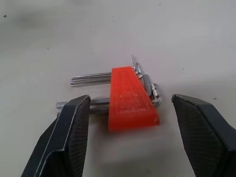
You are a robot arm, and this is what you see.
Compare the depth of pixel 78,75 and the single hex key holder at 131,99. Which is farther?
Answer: pixel 78,75
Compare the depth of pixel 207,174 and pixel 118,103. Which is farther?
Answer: pixel 118,103
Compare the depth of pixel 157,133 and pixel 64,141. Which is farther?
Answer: pixel 157,133
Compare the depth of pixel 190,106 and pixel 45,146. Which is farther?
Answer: pixel 190,106
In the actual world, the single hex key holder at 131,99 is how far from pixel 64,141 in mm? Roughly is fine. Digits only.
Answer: 53
